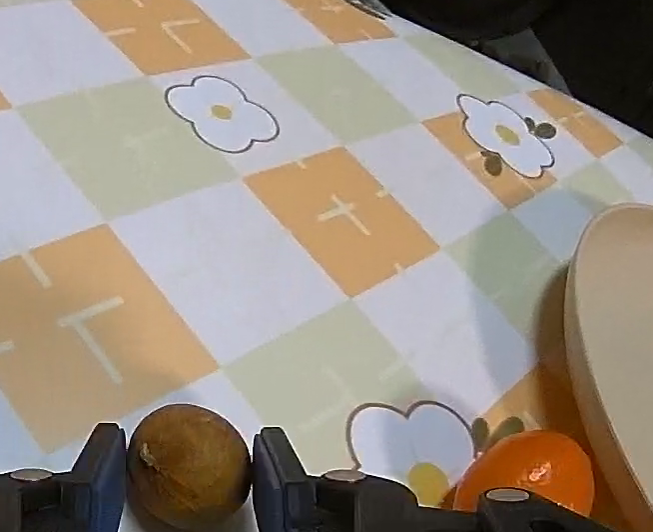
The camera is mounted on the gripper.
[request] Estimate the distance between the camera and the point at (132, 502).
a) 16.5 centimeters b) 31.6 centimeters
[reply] a) 16.5 centimeters
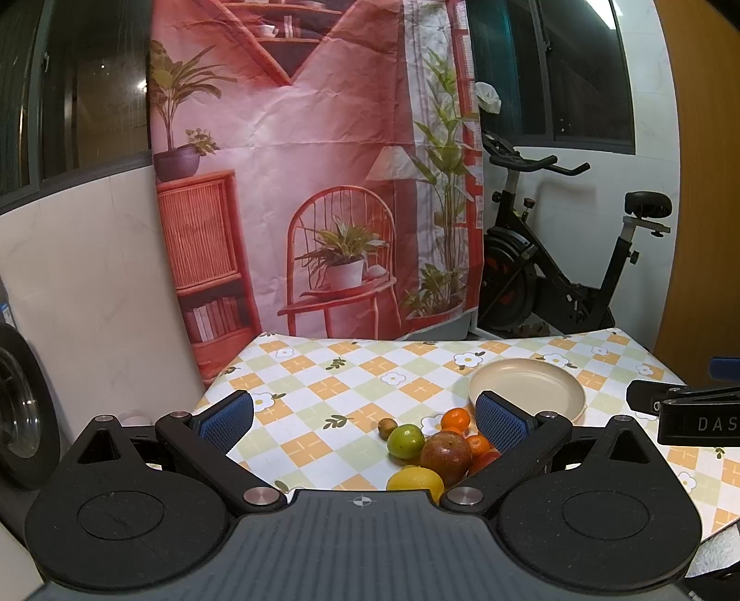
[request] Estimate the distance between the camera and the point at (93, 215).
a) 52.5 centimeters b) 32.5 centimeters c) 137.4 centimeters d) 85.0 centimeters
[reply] d) 85.0 centimeters
